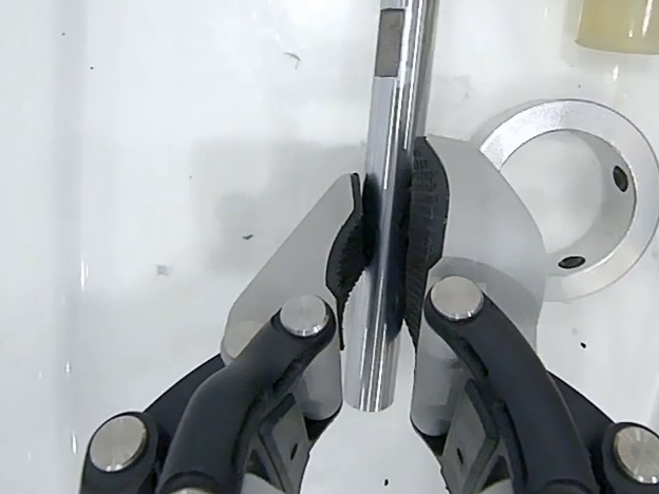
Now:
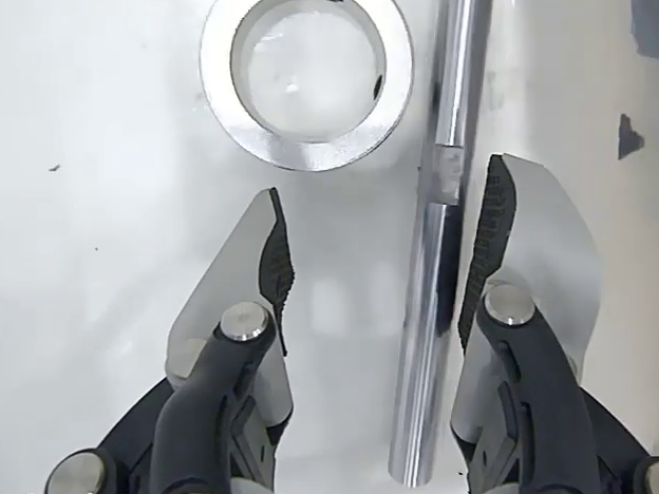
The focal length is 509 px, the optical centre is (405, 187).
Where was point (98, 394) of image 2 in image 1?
hidden
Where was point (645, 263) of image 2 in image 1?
out of view
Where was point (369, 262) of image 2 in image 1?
hidden
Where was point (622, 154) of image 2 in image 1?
out of view
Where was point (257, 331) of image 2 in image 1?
on the gripper
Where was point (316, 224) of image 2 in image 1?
hidden
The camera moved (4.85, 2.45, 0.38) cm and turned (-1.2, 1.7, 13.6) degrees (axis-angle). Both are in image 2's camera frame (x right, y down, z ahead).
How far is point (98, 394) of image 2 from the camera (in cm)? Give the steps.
Same point in image 1: hidden, so can't triangulate
Estimated depth ~ 14.0 cm
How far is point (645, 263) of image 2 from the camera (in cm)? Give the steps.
Same point in image 1: out of view, so can't triangulate
Estimated depth ~ 10.5 cm
